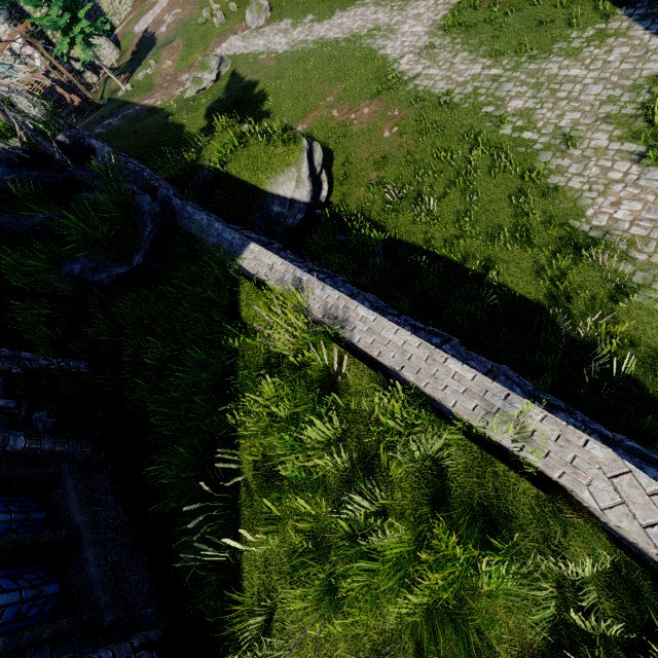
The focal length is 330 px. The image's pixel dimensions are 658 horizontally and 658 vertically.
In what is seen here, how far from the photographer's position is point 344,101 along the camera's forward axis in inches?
632

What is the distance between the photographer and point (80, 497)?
445 cm

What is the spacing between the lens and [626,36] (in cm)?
1055

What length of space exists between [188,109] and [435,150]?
19.4 m

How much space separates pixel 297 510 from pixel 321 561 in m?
0.61

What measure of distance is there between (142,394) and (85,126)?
32740 mm

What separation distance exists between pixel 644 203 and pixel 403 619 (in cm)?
1071

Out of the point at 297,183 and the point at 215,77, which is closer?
the point at 297,183

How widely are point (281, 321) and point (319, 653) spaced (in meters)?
3.80

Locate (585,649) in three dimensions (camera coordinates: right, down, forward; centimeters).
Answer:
(202, 252, 259)

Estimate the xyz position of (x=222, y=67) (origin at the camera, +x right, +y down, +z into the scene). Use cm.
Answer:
(-794, -1953, 2456)

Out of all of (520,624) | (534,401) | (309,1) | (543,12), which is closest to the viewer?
(520,624)

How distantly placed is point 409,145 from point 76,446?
13808 mm

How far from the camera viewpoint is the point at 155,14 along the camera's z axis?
40.2 meters

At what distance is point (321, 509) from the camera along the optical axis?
3811mm

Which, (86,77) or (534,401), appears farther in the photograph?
(86,77)

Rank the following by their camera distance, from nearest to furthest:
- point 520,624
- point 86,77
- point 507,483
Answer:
1. point 520,624
2. point 507,483
3. point 86,77

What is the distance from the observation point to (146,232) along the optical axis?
21.0 feet

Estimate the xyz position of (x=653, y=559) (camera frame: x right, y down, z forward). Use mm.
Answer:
(2852, 2029, 2893)

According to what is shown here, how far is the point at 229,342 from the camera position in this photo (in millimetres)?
5668

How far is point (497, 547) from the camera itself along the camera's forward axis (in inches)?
119

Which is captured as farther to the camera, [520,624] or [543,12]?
[543,12]

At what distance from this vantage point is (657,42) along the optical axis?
393 inches
